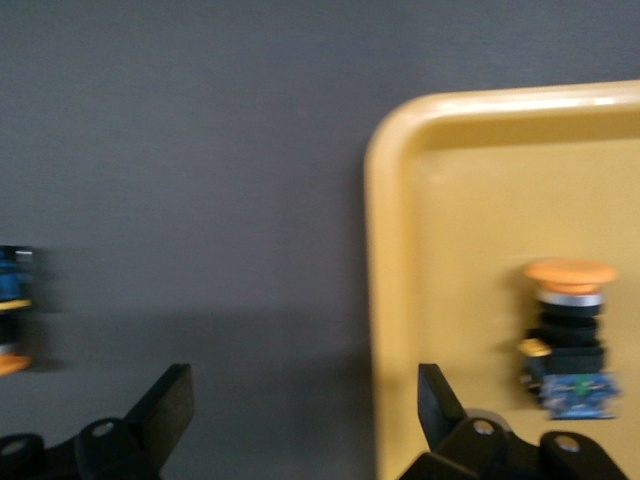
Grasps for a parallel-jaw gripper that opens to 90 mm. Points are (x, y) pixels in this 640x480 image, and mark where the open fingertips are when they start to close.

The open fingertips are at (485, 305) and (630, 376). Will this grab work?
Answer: Yes

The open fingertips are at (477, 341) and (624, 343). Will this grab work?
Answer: Yes

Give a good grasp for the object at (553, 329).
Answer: [[486, 333], [609, 339]]

